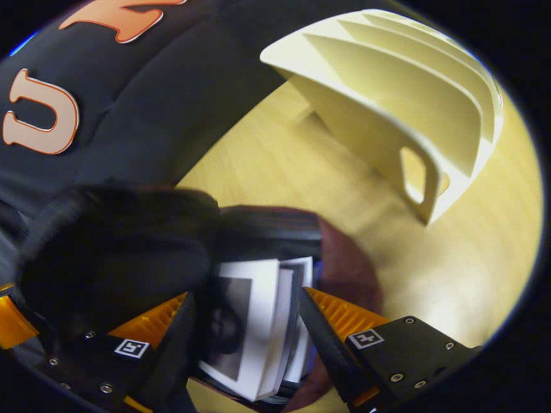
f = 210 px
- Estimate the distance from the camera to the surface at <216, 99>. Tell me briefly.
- It's about 427 mm away.
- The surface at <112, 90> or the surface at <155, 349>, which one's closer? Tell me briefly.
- Closer: the surface at <155, 349>
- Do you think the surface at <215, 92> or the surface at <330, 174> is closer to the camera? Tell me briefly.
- The surface at <330, 174> is closest.
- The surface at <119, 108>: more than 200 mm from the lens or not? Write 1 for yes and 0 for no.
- 1
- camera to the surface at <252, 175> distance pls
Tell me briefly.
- Approximately 390 mm.
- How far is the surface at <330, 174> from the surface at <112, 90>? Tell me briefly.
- Roughly 492 mm.
